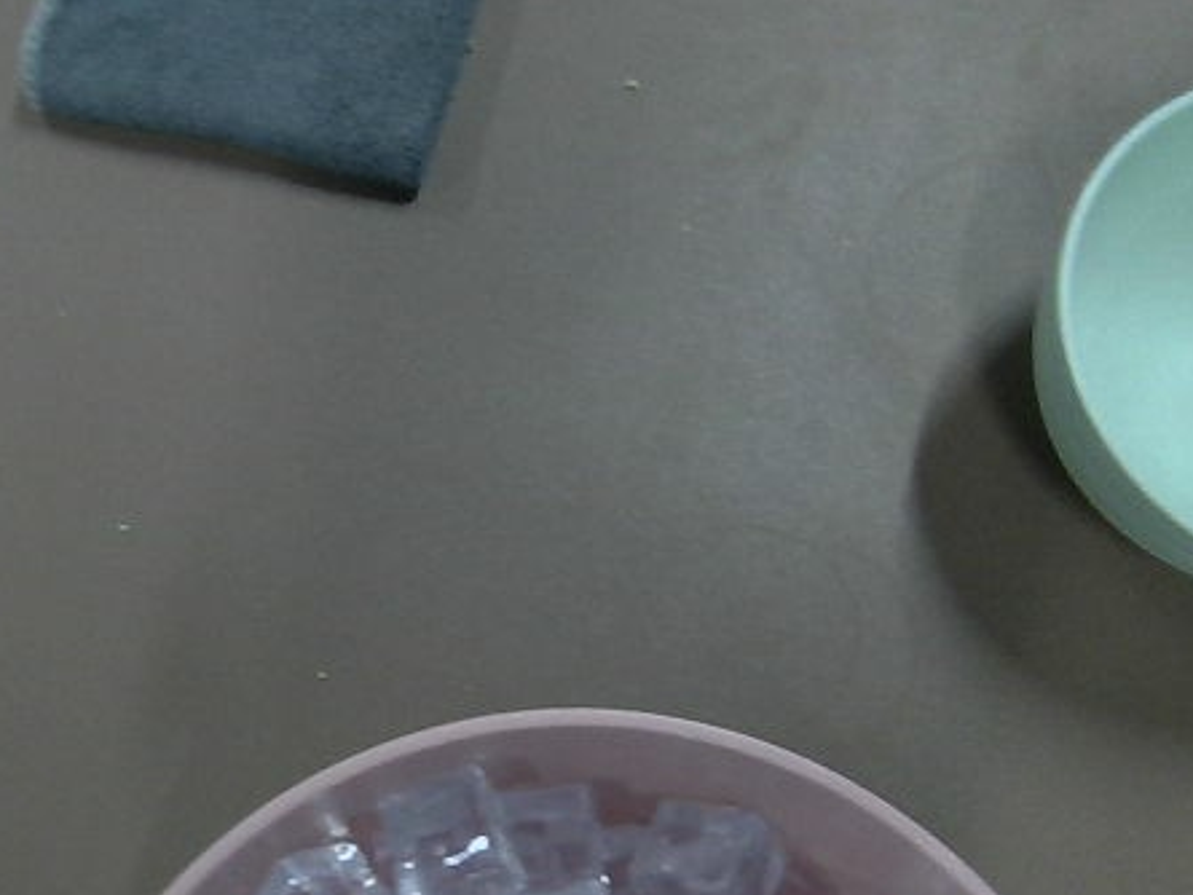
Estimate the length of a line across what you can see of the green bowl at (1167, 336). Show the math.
Real size ≈ 11.2 cm
Opposite edges: (1167, 105), (1167, 561)
Apparent size = 561 − 105 = 456 px
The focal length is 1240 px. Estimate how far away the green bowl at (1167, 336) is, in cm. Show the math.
Depth = focal length × real size / apparent size = 1240 × 11.2 / 456 = 30.5 cm
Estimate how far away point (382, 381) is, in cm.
34.9
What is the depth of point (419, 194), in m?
0.362
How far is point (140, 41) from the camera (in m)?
0.360
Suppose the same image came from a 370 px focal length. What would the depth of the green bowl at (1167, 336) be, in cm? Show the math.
Depth = focal length × real size / apparent size = 370 × 11.2 / 456 = 9.1 cm
